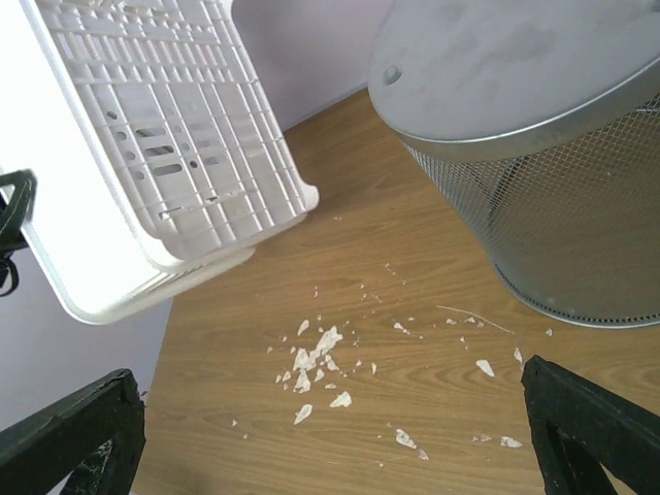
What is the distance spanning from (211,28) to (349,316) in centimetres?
38.6

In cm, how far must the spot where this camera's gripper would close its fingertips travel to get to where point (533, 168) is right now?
15.5

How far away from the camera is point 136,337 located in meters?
0.85

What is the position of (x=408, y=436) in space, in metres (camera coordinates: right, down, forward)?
(0.082, 0.200, 0.428)

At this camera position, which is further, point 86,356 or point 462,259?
point 86,356

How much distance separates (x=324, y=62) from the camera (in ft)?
2.26

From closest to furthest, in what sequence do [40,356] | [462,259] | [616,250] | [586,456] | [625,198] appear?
1. [586,456]
2. [625,198]
3. [616,250]
4. [462,259]
5. [40,356]

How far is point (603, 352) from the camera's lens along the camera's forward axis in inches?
13.59

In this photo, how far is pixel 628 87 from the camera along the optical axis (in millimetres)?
151

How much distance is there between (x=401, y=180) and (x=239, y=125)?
24.5 cm

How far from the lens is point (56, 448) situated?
68 millimetres

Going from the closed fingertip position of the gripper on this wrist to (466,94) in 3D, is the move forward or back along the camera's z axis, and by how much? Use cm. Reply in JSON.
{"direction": "forward", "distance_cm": 10.1}

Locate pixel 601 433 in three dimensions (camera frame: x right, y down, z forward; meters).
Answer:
(0.045, 0.031, 0.067)

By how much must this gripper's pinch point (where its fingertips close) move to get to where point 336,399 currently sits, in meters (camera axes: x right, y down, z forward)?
(0.006, 0.156, 0.410)

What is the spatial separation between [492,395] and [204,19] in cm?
50.3

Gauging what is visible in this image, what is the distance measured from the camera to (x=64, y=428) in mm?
70

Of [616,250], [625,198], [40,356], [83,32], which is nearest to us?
[625,198]

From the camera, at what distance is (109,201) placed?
0.33 metres

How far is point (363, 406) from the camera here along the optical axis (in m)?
0.48

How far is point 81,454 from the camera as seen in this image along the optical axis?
0.07m

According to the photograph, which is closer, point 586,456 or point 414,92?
point 586,456

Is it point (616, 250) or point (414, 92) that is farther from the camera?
point (616, 250)

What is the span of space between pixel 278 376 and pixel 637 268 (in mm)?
460

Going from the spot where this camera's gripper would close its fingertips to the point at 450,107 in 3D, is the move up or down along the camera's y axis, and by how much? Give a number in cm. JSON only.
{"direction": "up", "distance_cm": 10.3}

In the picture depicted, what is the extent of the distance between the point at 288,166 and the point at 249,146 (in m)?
0.06

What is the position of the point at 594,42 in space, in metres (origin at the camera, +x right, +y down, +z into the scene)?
(0.107, -0.084, 0.163)

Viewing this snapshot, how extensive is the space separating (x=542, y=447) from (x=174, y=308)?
2.857 ft
